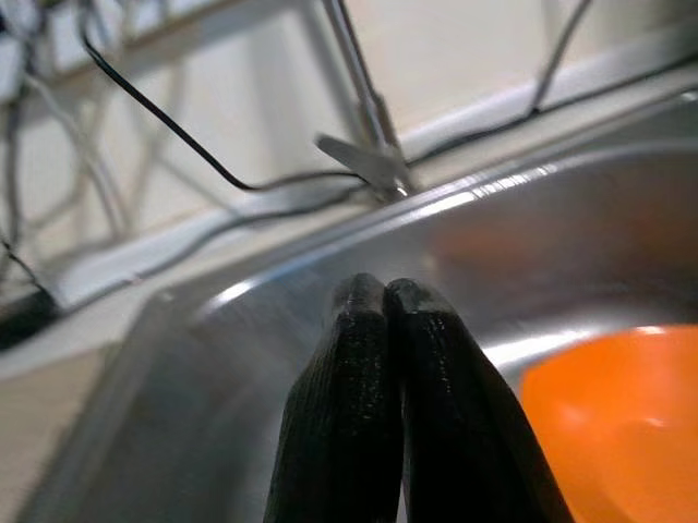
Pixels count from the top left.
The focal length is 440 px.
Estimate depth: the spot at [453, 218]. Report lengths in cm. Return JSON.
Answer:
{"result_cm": 36.2}
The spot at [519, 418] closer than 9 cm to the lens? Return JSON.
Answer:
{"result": true}
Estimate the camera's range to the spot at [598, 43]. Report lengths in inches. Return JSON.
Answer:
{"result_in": 16.0}
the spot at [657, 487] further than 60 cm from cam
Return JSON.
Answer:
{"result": false}
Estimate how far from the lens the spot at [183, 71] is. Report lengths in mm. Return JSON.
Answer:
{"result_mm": 385}
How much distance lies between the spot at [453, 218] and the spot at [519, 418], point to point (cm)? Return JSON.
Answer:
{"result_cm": 31.1}
